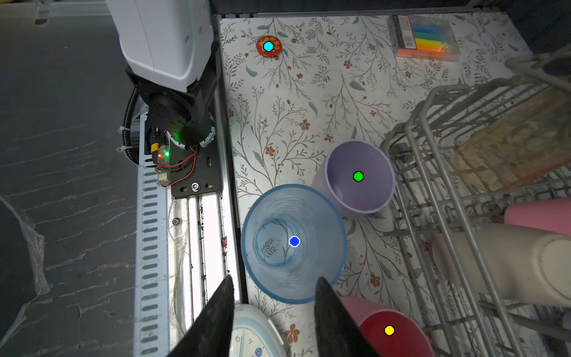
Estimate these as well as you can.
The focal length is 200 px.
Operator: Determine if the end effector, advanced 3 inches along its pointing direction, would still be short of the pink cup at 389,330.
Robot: no
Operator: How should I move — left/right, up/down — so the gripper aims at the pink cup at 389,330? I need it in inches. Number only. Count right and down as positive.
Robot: (4.6, 5.3)
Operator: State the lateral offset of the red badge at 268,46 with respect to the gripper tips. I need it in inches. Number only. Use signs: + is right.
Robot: -0.3
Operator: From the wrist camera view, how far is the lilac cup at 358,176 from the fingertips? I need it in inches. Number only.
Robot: 8.0
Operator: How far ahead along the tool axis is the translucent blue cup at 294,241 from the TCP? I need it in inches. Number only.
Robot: 6.0
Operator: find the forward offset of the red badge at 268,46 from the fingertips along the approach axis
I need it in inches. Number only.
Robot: 15.1
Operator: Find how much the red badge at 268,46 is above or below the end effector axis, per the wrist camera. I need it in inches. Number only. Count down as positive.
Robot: -4.7
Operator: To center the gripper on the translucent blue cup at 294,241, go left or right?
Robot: right
